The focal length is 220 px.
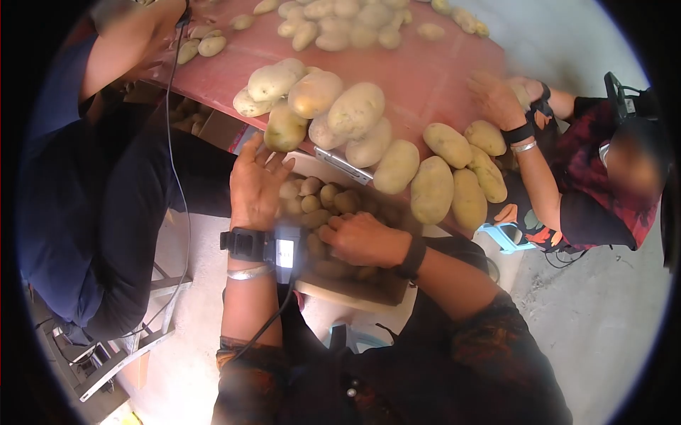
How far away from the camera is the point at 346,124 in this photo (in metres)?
0.258

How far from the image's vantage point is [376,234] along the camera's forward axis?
0.290 m

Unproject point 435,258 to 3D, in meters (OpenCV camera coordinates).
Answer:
(0.119, 0.052, 0.272)

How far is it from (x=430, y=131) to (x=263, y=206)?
0.282m

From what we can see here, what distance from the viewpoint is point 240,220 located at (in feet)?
0.731

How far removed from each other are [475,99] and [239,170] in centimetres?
39.4

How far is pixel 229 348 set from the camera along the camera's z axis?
210 mm

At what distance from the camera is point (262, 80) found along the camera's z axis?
0.244 m

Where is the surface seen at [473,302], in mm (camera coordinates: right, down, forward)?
(180, 119, 255)

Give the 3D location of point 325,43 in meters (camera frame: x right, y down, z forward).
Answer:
(-0.043, -0.359, 0.337)

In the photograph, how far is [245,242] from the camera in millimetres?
219

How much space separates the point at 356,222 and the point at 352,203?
0.254m

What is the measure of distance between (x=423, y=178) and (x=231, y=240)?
0.886ft

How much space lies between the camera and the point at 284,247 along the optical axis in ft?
0.762

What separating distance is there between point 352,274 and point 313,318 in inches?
10.15

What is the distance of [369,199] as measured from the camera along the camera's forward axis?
0.650 meters

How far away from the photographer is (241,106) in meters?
0.284
